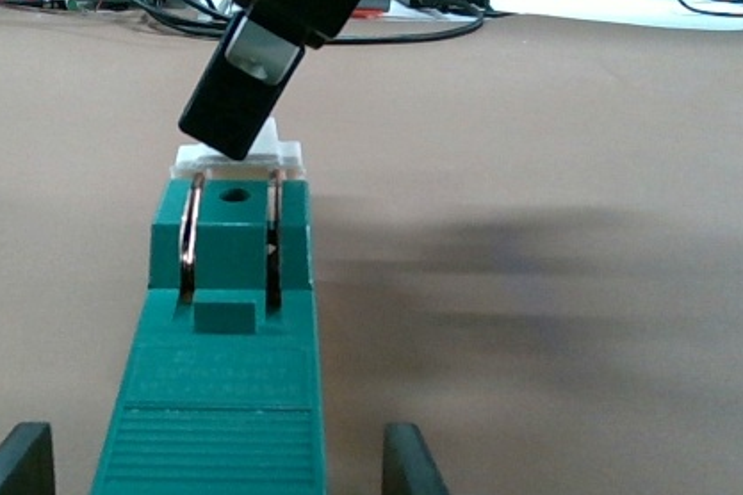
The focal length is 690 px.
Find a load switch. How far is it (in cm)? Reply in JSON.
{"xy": [216, 392], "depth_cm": 14.7}
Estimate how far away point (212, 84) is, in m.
0.193
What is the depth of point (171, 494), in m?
0.124
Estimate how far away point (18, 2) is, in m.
0.617
